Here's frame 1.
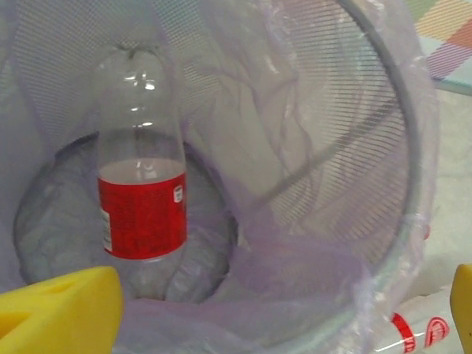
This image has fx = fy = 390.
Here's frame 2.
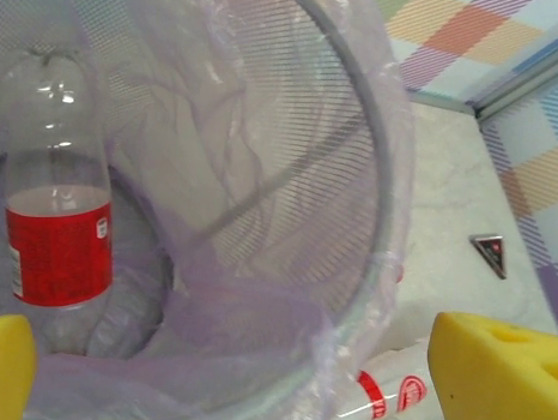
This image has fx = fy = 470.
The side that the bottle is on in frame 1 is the left.
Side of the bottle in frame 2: left.
